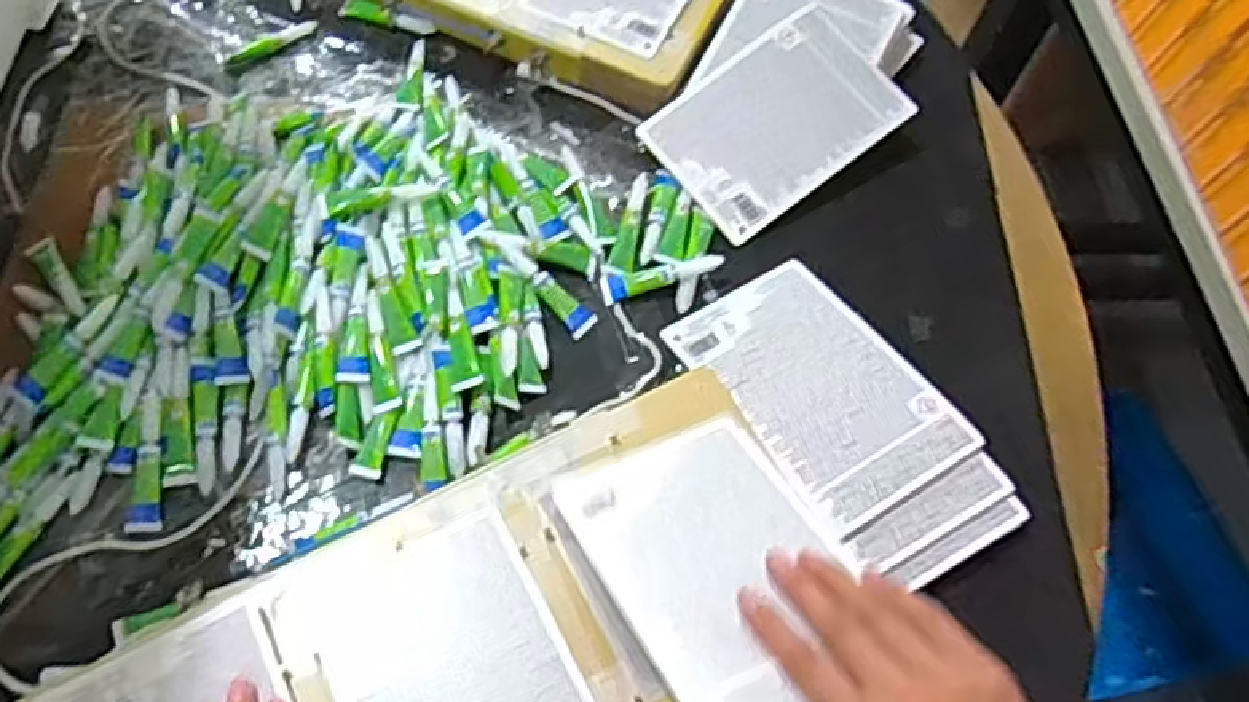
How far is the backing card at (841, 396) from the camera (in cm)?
59.9
